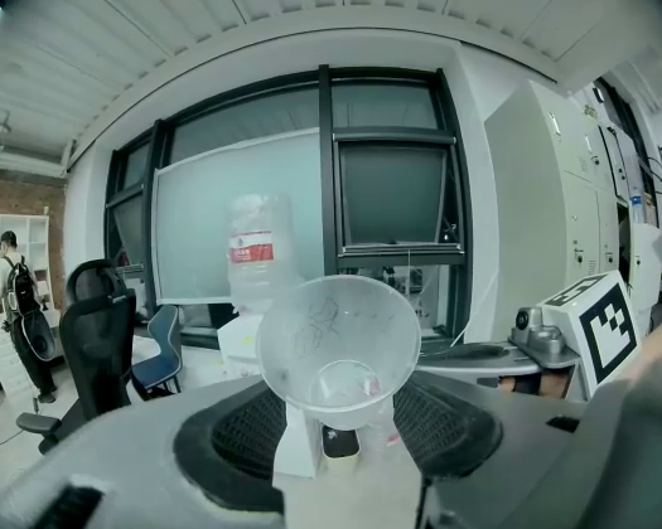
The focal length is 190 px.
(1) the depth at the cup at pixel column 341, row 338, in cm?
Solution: 10.4 cm
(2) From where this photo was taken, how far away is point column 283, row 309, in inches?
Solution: 3.8 in
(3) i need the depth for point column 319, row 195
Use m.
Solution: 1.239 m
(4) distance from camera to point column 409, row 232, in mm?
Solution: 1353 mm
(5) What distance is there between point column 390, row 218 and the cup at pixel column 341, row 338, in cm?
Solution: 136.1 cm
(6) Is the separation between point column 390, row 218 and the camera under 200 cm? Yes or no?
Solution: yes
